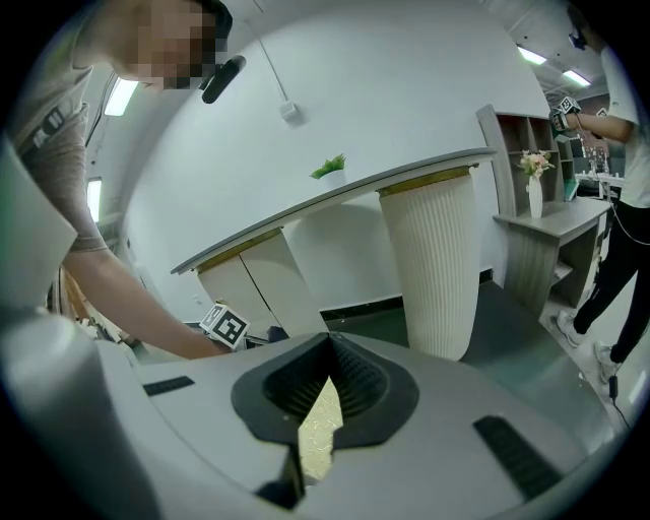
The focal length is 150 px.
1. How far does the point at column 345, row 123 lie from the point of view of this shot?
63.7 centimeters
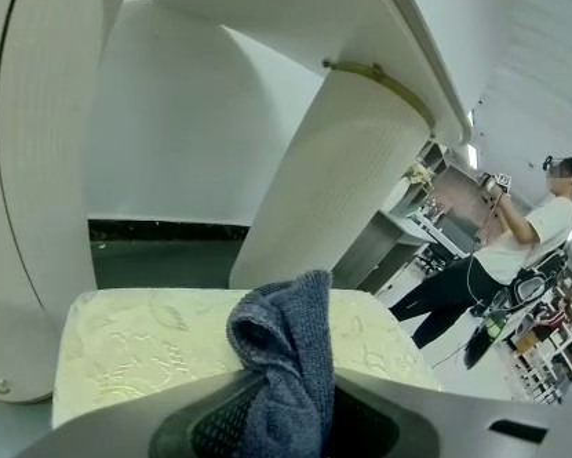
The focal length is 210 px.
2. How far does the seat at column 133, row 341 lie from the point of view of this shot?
9.3 centimeters
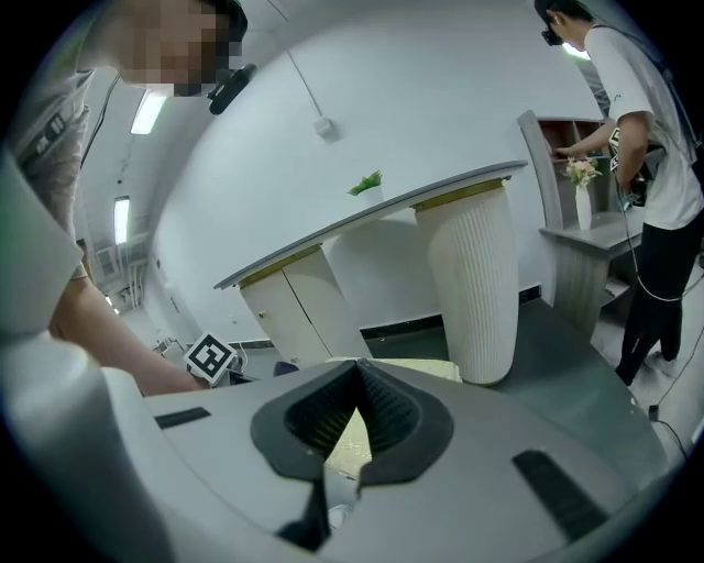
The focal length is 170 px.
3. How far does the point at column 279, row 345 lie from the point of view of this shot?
60.3 centimeters
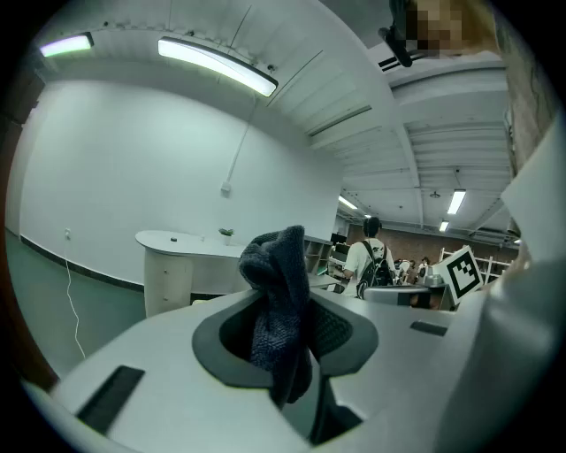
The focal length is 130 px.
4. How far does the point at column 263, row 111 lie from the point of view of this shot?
145.8 centimeters
